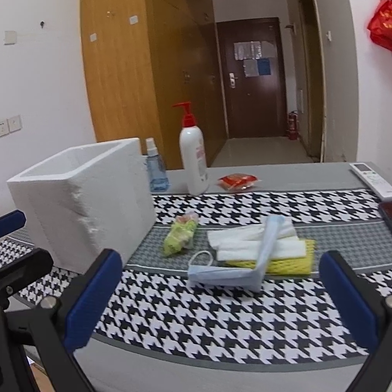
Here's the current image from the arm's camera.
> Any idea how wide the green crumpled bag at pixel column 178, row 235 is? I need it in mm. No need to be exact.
37 mm
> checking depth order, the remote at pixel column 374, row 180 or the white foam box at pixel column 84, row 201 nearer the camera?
The white foam box
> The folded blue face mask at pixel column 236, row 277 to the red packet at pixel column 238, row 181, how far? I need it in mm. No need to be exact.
282 mm
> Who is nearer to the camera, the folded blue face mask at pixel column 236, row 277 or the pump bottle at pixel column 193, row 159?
The folded blue face mask
